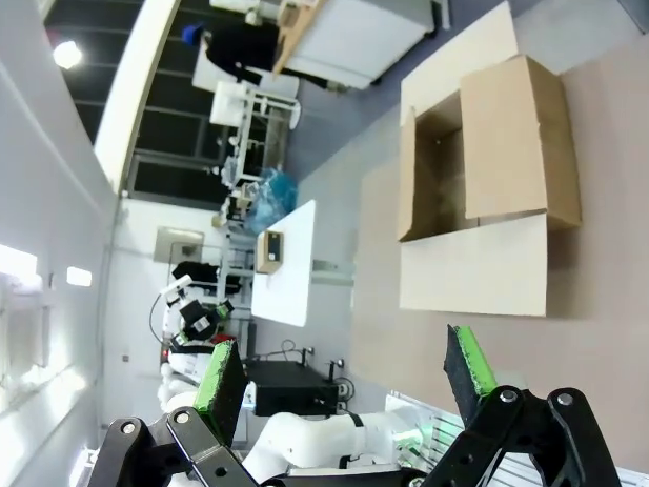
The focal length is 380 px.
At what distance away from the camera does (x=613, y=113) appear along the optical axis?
0.441 metres

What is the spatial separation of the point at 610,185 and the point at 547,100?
6.38 inches

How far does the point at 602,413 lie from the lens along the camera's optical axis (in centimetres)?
39.5

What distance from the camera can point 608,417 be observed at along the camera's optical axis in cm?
38.3

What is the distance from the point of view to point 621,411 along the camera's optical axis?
0.364 meters

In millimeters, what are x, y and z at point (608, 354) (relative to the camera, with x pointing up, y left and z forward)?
(-151, -398, 414)

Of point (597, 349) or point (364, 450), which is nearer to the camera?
point (597, 349)

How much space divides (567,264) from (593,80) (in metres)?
0.310

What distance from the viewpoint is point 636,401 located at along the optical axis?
0.344 m

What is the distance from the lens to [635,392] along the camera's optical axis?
35.1cm

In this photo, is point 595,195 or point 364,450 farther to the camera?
point 364,450

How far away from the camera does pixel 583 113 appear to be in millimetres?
501

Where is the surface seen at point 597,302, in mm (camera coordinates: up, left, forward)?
(-81, -397, 452)

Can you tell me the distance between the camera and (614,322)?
41.5 cm

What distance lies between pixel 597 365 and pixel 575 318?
0.279ft

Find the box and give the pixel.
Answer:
[474,195]

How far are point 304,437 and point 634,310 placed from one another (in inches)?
30.39
